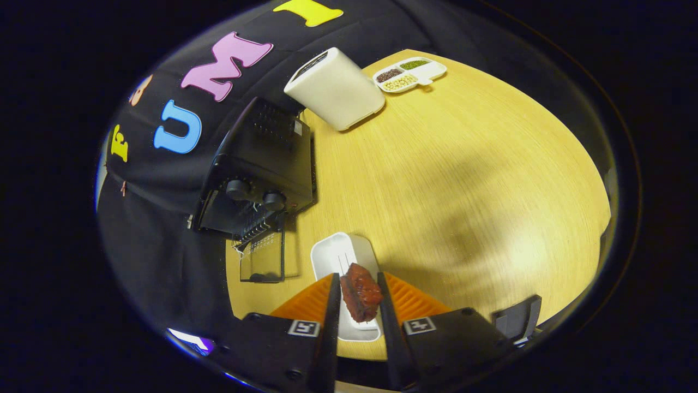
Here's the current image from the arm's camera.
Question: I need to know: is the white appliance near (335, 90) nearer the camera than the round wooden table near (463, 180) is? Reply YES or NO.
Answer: NO

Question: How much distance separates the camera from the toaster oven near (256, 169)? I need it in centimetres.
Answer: 22.5 cm

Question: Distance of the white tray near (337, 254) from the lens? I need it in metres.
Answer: 0.242 m

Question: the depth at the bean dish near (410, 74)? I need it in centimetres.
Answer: 26.8 cm

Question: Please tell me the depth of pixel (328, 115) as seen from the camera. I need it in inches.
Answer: 11.0 in

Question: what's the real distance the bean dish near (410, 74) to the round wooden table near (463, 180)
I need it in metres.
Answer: 0.299 m

